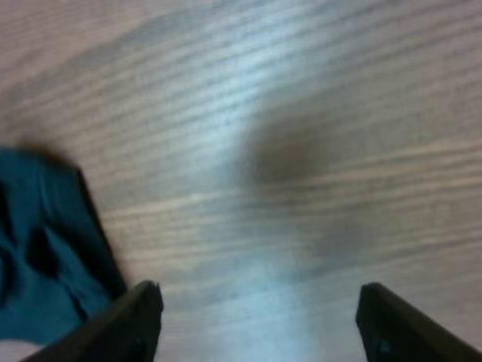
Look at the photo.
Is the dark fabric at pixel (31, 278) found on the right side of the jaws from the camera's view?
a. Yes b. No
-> b. No
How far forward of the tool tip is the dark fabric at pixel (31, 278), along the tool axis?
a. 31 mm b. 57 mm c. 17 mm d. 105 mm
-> d. 105 mm
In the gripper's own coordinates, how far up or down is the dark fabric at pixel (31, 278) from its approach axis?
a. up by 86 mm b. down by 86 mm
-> b. down by 86 mm
